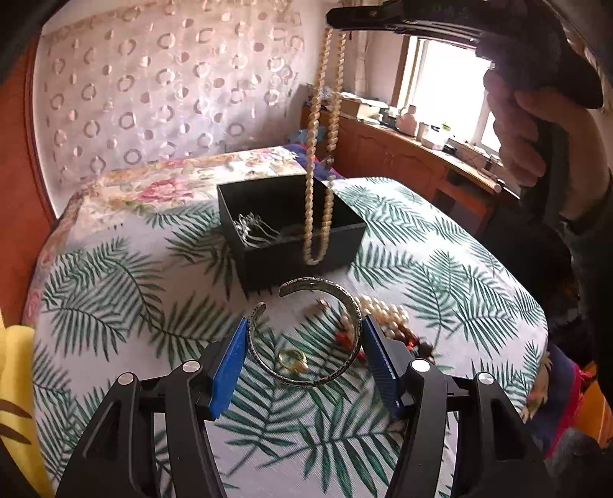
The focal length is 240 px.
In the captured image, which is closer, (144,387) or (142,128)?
(144,387)

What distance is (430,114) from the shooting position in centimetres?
143.8

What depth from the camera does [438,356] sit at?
0.190 meters

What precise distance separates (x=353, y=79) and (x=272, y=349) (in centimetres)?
229.8

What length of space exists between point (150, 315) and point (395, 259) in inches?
11.24

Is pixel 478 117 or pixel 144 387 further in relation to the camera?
pixel 478 117

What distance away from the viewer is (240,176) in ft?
3.476

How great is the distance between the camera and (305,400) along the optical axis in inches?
6.04

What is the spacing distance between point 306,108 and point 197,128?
1.018m

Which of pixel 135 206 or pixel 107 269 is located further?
pixel 135 206

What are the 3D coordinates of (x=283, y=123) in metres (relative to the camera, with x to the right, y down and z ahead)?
(-0.214, -1.292, 1.941)

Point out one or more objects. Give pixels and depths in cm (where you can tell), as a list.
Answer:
- black box (290, 229): 29.5 cm
- small gold ring (292, 359)
- palm-print bedspread (114, 306): 17.7 cm
- long cream bead necklace (311, 164)
- open silver cuff bangle (306, 333)

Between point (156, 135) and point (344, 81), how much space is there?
1.751 meters

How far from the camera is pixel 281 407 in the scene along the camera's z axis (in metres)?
0.148

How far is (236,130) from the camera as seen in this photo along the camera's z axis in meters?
1.782

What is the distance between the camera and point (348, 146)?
5.477ft

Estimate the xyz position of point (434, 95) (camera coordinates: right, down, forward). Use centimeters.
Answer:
(103.3, -133.4, 133.4)

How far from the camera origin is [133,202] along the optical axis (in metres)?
0.793
